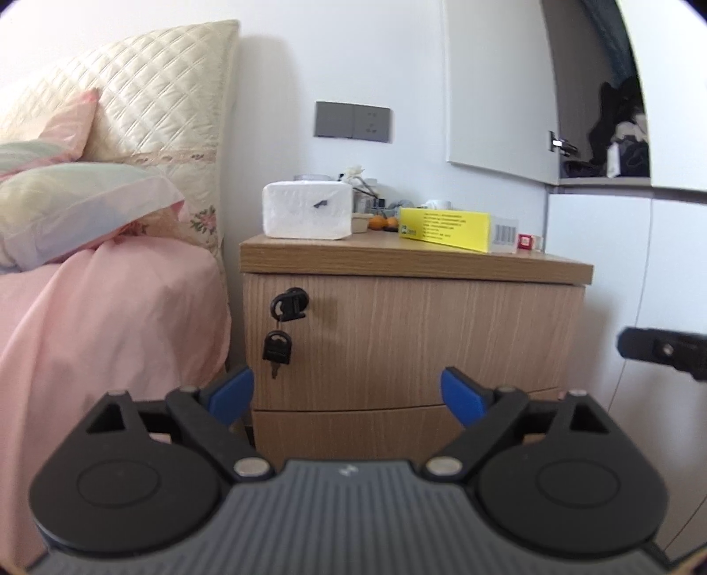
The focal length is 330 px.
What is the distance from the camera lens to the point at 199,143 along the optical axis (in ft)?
1.711

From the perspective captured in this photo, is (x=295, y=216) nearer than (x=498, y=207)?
Yes

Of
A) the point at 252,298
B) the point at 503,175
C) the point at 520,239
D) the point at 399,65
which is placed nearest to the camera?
the point at 252,298

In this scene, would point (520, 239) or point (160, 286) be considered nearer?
point (160, 286)

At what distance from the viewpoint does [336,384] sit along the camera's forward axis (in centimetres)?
31.6

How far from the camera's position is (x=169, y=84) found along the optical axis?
47.0 centimetres

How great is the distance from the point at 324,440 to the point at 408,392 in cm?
10.5

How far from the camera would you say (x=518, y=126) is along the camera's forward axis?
697 millimetres

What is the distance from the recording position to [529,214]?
79.0 cm

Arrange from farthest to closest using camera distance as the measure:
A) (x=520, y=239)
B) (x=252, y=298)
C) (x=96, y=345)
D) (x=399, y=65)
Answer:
(x=399, y=65)
(x=520, y=239)
(x=252, y=298)
(x=96, y=345)

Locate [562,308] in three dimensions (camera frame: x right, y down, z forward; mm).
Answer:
(260, 17, 344)

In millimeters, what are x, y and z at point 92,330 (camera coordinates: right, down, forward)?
(-192, 27, 184)

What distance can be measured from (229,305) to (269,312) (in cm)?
48.7

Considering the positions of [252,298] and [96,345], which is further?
[252,298]

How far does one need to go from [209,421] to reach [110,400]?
35 mm

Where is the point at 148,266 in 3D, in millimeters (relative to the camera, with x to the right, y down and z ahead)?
(-235, -33, 324)

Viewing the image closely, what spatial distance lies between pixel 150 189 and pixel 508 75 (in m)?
0.872

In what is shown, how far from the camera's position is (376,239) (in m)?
0.378

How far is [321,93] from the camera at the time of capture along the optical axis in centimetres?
64.6

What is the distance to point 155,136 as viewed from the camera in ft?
1.599

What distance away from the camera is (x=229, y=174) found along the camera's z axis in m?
0.661

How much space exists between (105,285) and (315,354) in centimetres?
20.9

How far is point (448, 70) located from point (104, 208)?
78.1 centimetres
